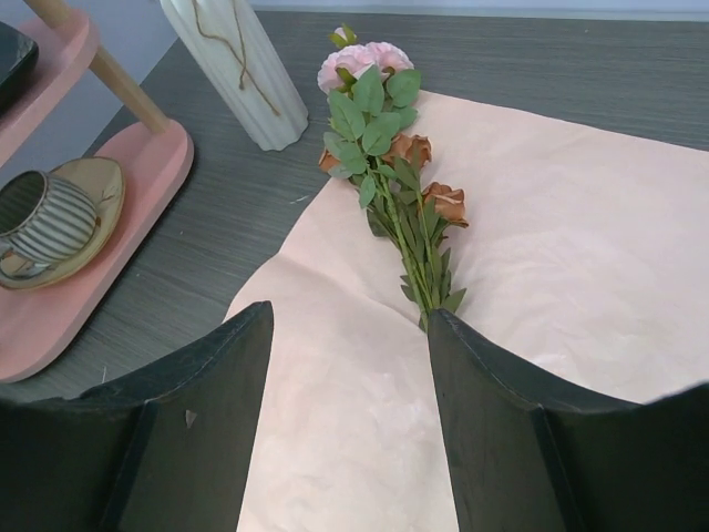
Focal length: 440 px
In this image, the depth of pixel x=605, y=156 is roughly 41.5 cm.
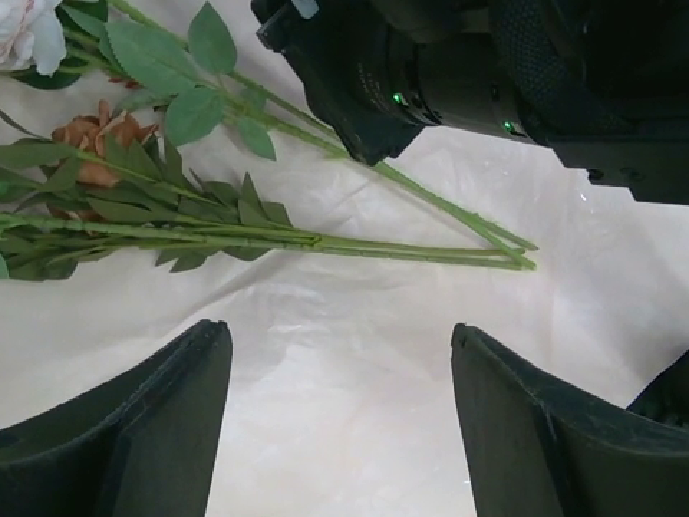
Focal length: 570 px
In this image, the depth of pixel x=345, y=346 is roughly 39.0 cm.
